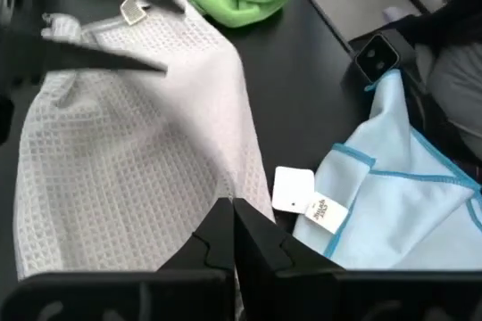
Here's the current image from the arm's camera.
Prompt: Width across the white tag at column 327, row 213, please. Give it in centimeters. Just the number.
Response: 3.2

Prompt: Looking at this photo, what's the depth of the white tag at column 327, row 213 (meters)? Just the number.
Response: 0.246

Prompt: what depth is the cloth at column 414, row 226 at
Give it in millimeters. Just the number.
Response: 243

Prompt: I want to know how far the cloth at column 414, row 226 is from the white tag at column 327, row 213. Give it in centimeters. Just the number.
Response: 7.5

